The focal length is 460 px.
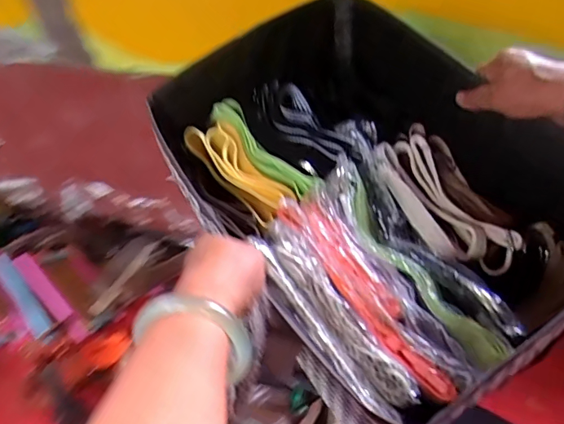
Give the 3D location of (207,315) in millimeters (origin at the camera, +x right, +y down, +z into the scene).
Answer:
(-45, 62, 277)

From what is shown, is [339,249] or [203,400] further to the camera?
[339,249]

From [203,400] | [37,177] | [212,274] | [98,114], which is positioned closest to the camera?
[203,400]

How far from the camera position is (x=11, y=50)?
112.8 cm

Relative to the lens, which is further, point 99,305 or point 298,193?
point 99,305

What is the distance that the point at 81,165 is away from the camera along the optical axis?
1273 mm

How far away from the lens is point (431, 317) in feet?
1.293

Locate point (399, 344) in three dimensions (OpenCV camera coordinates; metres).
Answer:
(0.103, 0.116, 0.402)

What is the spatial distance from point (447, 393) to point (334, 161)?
262mm

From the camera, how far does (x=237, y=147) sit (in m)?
0.546

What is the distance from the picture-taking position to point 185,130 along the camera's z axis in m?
0.530

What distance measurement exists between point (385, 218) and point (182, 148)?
0.255 meters

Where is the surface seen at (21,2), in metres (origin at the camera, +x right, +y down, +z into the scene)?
(-0.600, -0.484, 1.059)

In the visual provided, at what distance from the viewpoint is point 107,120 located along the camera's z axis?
1.149 meters

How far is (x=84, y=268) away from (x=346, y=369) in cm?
88.6

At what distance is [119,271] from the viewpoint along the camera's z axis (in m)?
1.262

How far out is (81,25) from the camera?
104.0 cm

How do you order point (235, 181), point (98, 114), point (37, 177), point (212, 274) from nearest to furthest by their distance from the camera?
point (212, 274)
point (235, 181)
point (98, 114)
point (37, 177)

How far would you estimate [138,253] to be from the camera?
1.250 m

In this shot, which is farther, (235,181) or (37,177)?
(37,177)

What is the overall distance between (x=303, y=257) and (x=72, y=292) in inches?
33.75

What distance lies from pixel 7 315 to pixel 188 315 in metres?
0.852

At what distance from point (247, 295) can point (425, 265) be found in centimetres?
19.1
